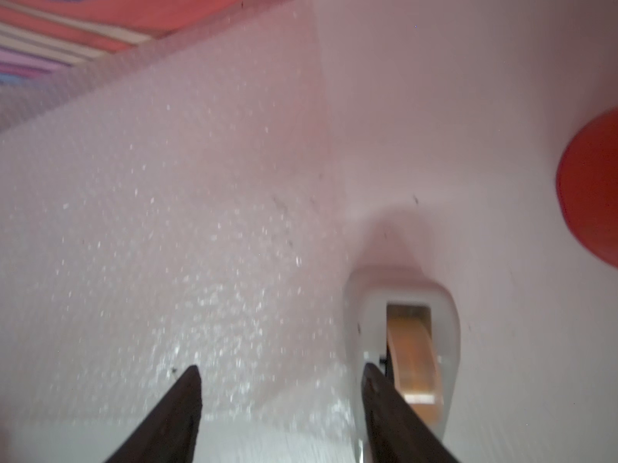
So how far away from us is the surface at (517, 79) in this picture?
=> around 20.2 cm
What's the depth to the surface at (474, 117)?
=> around 20.2 cm
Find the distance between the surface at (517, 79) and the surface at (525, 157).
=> around 5.4 cm
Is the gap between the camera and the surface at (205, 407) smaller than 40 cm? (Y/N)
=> Y
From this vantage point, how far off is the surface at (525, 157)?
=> around 19.6 cm
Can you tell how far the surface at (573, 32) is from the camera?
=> around 20.3 cm
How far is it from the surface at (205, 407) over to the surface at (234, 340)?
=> around 5.5 cm
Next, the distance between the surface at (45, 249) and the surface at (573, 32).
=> around 45.4 cm
